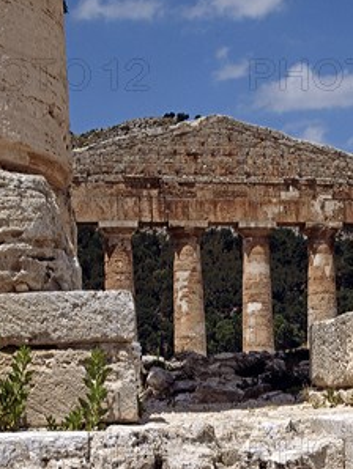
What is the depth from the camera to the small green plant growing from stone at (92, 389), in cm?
353.3
